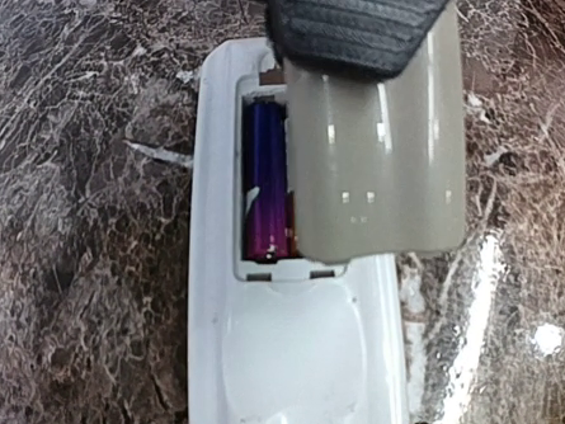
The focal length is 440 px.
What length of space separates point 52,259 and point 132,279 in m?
0.028

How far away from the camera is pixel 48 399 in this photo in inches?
4.00

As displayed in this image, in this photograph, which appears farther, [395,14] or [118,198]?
[118,198]

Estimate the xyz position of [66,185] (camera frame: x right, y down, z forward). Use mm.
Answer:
(-69, -8, 128)

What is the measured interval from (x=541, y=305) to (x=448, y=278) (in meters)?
0.030

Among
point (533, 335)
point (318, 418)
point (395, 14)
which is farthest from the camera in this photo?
point (533, 335)

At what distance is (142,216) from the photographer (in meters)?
0.122

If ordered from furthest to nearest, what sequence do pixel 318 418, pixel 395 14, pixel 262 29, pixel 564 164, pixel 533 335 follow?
pixel 262 29 > pixel 564 164 > pixel 533 335 > pixel 318 418 > pixel 395 14

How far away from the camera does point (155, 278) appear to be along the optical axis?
115 millimetres

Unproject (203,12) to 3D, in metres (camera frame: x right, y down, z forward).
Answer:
(-0.031, -0.078, 0.157)

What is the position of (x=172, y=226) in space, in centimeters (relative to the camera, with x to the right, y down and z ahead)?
(-3.1, 0.4, 12.1)

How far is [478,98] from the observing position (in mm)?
135

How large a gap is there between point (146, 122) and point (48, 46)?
70 millimetres

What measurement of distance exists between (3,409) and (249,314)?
84 millimetres

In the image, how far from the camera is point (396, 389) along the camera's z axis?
0.085 m

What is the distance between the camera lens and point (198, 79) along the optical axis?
5.60 inches

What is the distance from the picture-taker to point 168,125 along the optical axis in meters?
0.135

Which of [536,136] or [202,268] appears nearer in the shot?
[202,268]

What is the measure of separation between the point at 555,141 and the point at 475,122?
1.21 inches

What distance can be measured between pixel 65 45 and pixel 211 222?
0.116 meters

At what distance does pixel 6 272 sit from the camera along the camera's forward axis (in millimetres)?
117

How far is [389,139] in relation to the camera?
53mm
